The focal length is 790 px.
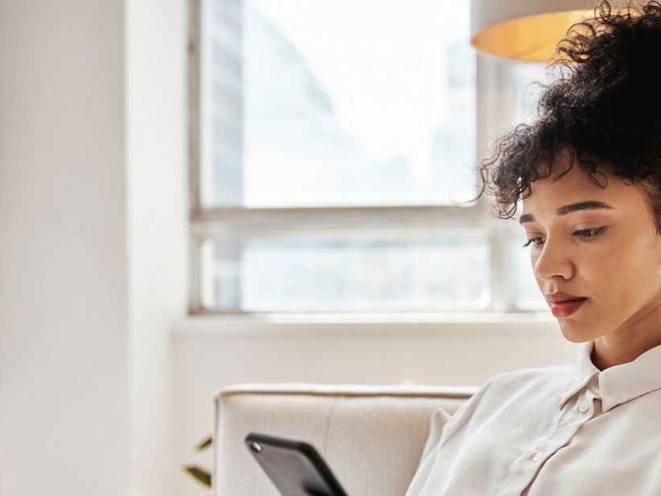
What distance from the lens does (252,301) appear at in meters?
2.85

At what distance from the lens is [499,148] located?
3.66ft

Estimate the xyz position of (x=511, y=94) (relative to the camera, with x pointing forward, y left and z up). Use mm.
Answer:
(2673, -622, 527)

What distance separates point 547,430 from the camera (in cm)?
105

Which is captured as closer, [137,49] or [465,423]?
[465,423]

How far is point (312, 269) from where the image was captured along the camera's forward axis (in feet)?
9.19

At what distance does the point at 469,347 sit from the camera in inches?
99.2

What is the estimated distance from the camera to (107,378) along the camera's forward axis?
2394 mm

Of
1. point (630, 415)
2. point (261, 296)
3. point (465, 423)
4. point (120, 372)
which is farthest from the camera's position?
point (261, 296)

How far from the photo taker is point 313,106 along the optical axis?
2831 mm

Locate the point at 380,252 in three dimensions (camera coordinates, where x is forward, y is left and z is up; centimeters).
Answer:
(277, -18, -2)

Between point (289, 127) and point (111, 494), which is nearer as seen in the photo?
point (111, 494)

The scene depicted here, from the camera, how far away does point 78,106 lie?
2.41 metres

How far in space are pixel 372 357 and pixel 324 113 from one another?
0.89 meters

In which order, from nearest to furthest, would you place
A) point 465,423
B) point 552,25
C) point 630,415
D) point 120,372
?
point 630,415
point 465,423
point 552,25
point 120,372

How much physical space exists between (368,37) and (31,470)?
180cm

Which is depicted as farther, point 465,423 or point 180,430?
point 180,430

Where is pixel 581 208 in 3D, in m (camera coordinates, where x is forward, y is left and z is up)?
(0.95, -0.31, 0.05)

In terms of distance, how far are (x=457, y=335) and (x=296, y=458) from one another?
1.72 meters

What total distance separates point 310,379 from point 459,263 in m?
0.65

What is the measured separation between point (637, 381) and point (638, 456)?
108mm

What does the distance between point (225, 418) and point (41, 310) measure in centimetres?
110

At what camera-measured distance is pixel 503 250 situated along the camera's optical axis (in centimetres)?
266
